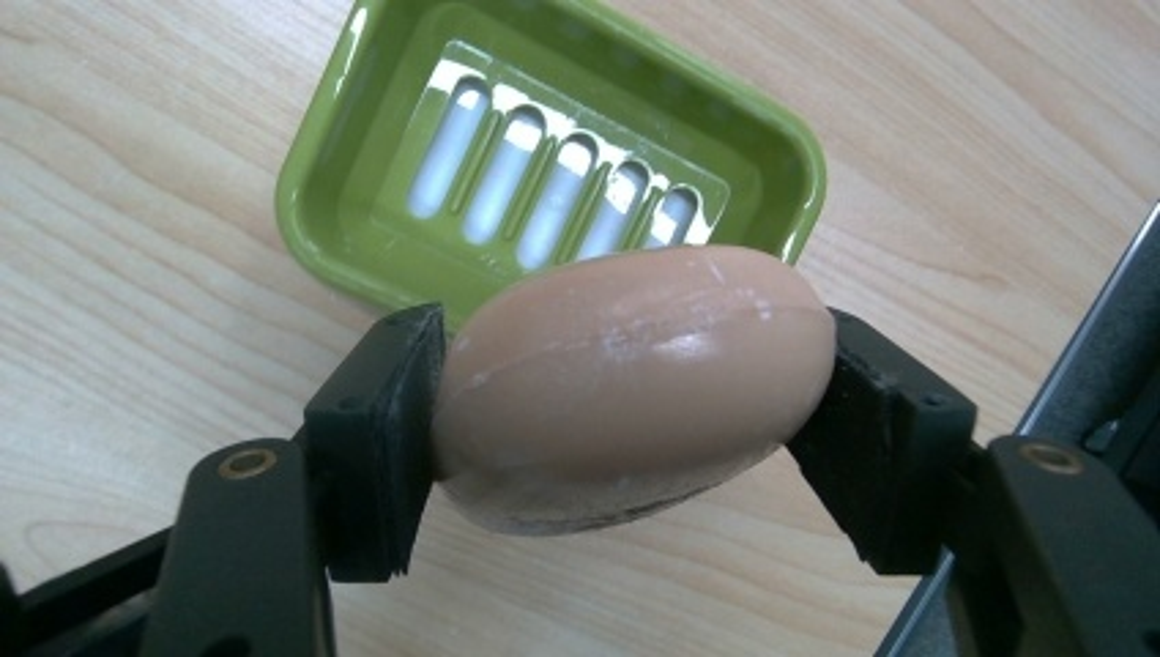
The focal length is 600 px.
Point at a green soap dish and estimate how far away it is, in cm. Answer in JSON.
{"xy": [526, 143], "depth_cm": 17.5}
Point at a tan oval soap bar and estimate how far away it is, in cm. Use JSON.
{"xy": [638, 370], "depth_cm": 6.8}
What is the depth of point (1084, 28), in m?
0.200
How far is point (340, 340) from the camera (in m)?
0.184
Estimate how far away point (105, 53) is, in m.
0.167
